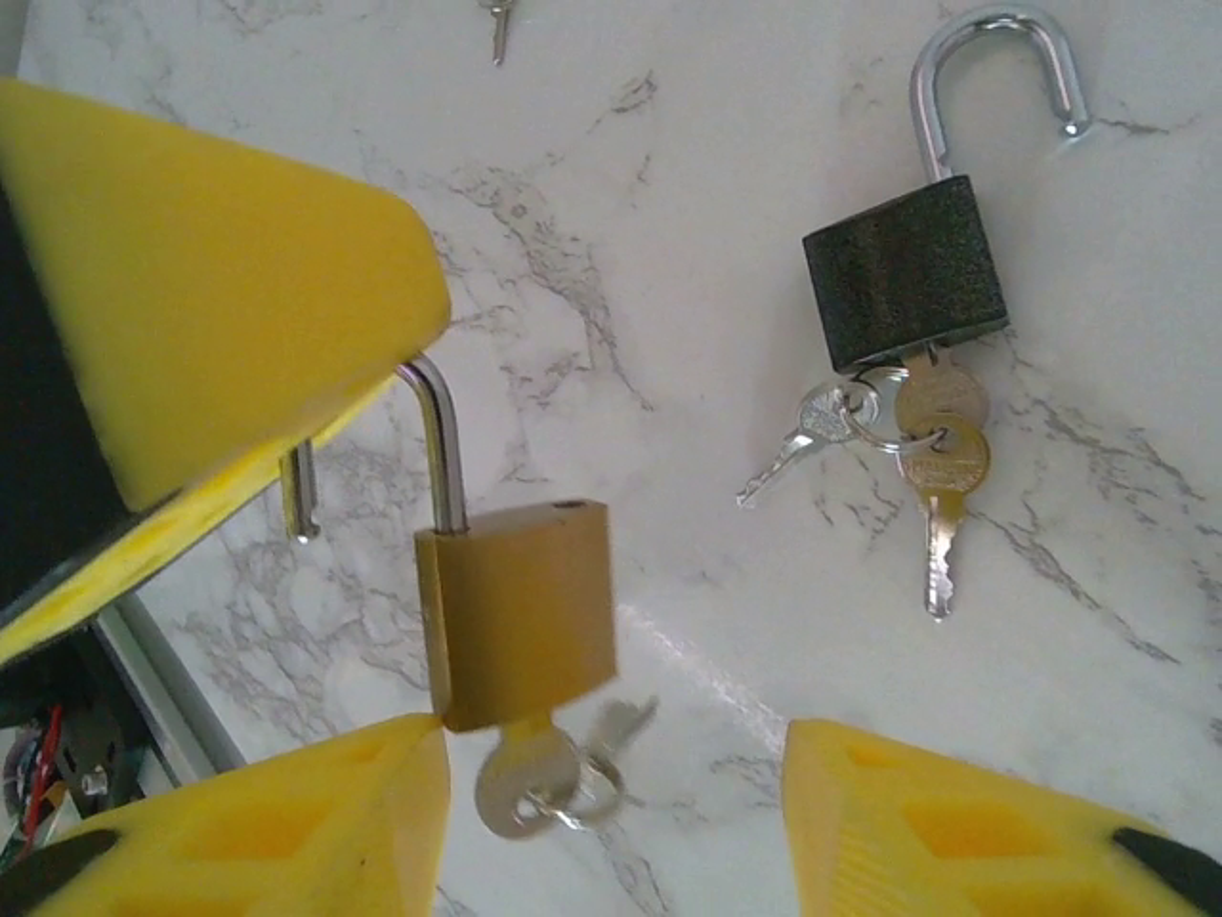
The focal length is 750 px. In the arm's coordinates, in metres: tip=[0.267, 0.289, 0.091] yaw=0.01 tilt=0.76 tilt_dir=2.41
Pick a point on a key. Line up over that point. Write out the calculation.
Key: at (520, 788)
Spot straight below the gripper: (834, 654)
Gap right in the image ≈ -0.009 m
Gap up in the image ≈ -0.003 m
Image right, in the arm's axes = (cos(yaw), sin(yaw)) = (cos(0.01), sin(0.01)) = (1.000, 0.010)
Image up, in the arm's axes = (-sin(yaw), cos(yaw)) = (-0.010, 1.000)
Move = gap right × image right + gap up × image up = -0.009 × (1.000, 0.010) + (-0.003) × (-0.010, 1.000) = (-0.009, -0.003) m
New position = tip + move = (0.267, 0.289) + (-0.009, -0.003) = (0.258, 0.286) m
Distance to move = √((-0.009)² + (-0.003)²) = 0.009 m
Lined up already (within 0.02 m)? 0.009 < 0.02, so yes
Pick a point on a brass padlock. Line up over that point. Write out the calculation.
Brass padlock: at (516, 612)
Spot straight below the gripper: (834, 654)
Gap right in the image ≈ -0.006 m
Gap up in the image ≈ 0.019 m
Image right, in the arm's axes = (cos(yaw), sin(yaw)) = (cos(0.01), sin(0.01)) = (1.000, 0.010)
Image up, in the arm's axes = (-sin(yaw), cos(yaw)) = (-0.010, 1.000)
Move = gap right × image right + gap up × image up = -0.006 × (1.000, 0.010) + 0.019 × (-0.010, 1.000) = (-0.006, 0.019) m
New position = tip + move = (0.267, 0.289) + (-0.006, 0.019) = (0.261, 0.308) m
Distance to move = √((-0.006)² + 0.019²) = 0.01992 m
Lined up already (within 0.02 m)? 0.01992 < 0.02, so yes
